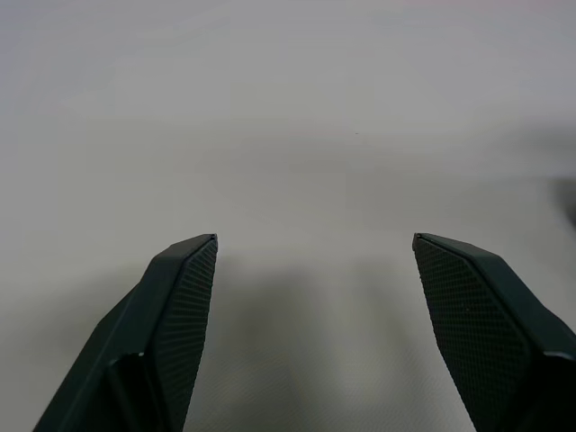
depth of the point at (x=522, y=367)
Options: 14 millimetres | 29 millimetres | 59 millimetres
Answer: 59 millimetres
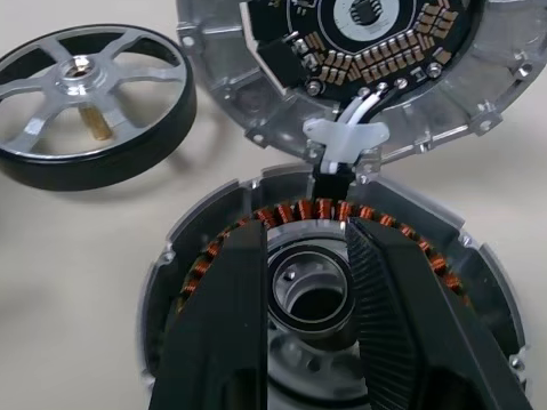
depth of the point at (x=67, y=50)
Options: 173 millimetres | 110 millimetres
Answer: 173 millimetres
